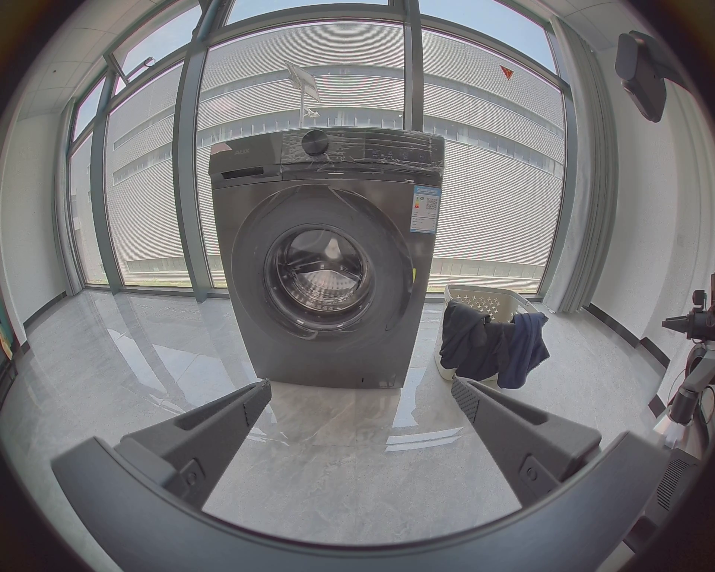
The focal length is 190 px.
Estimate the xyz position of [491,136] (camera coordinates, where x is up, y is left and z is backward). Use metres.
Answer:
(1.006, -0.915, -0.930)

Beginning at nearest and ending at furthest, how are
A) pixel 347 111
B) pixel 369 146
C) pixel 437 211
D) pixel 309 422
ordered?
1. pixel 369 146
2. pixel 437 211
3. pixel 309 422
4. pixel 347 111

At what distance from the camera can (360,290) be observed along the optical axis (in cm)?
52.7

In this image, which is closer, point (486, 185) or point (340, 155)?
point (340, 155)

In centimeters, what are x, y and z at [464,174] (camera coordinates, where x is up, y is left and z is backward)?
(73.0, -71.7, -106.8)

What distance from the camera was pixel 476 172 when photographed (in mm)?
1058

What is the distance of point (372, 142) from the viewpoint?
367 millimetres

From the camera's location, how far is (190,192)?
3.313 feet

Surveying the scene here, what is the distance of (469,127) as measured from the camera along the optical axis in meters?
0.916

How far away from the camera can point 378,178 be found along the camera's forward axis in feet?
1.313

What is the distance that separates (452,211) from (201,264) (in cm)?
186.5

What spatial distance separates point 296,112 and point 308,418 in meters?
1.546

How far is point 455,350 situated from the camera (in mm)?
600

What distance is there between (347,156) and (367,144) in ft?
0.174

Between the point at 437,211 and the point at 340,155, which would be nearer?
the point at 340,155

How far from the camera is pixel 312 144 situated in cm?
35.8

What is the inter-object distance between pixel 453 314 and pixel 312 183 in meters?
0.579

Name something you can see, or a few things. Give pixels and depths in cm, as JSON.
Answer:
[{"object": "beige laundry basket", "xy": [486, 296], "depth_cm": 80.5}, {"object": "grey washing machine", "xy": [327, 253], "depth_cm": 50.2}]
